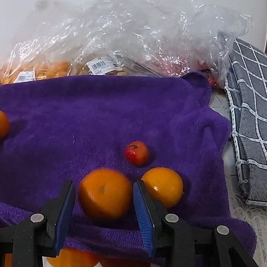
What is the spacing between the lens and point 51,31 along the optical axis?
0.975 feet

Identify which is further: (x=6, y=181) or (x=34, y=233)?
(x=6, y=181)

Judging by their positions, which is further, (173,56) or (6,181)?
(173,56)

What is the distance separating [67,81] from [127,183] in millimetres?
191

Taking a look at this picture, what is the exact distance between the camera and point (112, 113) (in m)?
0.228

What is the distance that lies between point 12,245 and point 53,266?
0.067 m

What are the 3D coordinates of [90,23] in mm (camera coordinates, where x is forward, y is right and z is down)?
(294, -76, -221)

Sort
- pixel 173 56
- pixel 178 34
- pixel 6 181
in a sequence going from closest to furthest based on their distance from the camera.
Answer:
pixel 6 181, pixel 178 34, pixel 173 56

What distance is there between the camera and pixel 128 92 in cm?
24.3

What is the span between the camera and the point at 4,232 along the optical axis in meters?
0.057

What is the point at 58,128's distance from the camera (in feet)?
0.671

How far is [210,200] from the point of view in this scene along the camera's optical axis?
11.3cm

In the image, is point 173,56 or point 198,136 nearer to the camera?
point 198,136

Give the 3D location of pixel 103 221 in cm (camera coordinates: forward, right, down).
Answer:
(11.3, -2.0, 6.3)

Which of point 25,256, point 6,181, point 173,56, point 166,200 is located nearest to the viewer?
point 25,256

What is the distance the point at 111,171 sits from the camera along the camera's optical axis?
12.8 cm

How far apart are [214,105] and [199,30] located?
117 millimetres

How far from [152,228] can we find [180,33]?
0.266 m

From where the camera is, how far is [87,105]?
24.0 cm

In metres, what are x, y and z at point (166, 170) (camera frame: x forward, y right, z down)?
(0.131, 0.025, 0.028)

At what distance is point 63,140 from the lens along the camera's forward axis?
18.9cm

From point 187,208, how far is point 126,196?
0.051 m

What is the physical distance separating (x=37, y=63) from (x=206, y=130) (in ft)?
1.088
